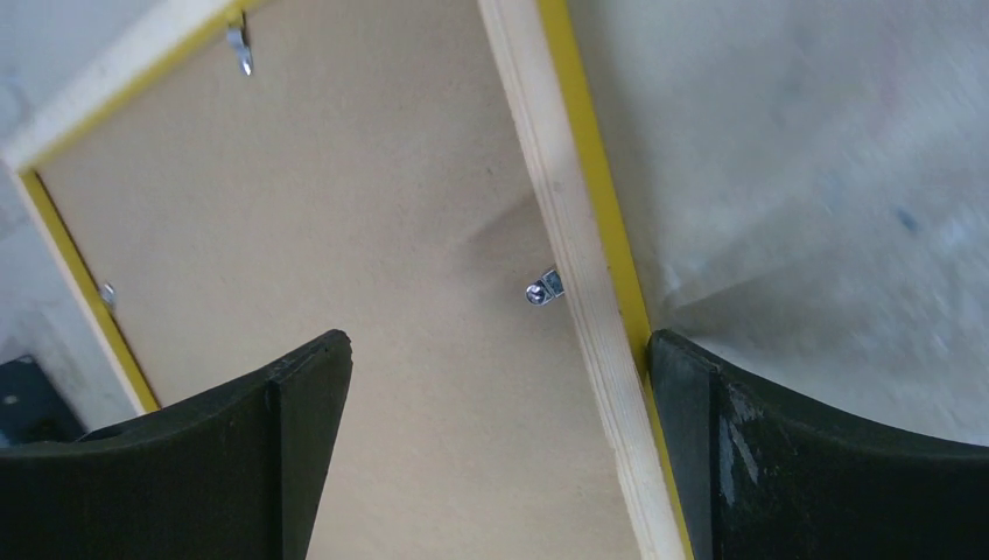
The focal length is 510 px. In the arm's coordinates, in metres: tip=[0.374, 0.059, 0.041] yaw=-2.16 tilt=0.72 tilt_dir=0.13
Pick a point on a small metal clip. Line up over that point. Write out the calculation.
Small metal clip: pixel (544, 291)
Spot straight below the gripper: (537, 309)
Offset right in the picture ≈ 0.003 m
Offset up in the picture ≈ 0.007 m
Picture right, in the arm's axes = (cos(yaw), sin(yaw)) = (cos(-2.16), sin(-2.16)) = (-0.556, -0.831)
Picture up, in the arm's axes = (-sin(yaw), cos(yaw)) = (0.831, -0.556)
Move = offset right · picture right + offset up · picture up = 0.003 · (-0.556, -0.831) + 0.007 · (0.831, -0.556) = (0.004, -0.006) m
Target = tip + move = (0.374, 0.059) + (0.004, -0.006) = (0.378, 0.053) m
Distance to move = √(0.004² + (-0.006)²) = 0.007 m
Lined up before the move (within 0.02 m)? 0.007 < 0.02, so yes
